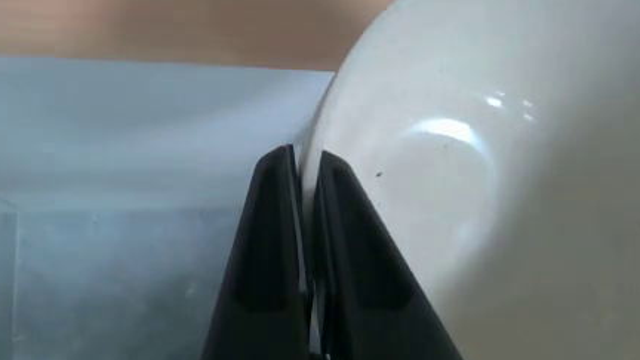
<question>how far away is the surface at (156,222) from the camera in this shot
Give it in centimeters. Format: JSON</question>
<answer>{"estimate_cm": 87.6}</answer>
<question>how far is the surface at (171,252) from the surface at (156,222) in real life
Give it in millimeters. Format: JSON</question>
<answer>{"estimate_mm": 62}</answer>
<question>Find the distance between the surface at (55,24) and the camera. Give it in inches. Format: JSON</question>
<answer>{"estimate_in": 7.7}</answer>
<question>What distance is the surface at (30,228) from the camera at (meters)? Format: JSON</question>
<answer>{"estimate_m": 0.797}</answer>
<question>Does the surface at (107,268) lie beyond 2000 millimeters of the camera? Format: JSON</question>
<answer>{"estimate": false}</answer>
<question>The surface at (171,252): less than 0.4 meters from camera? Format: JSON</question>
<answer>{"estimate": false}</answer>
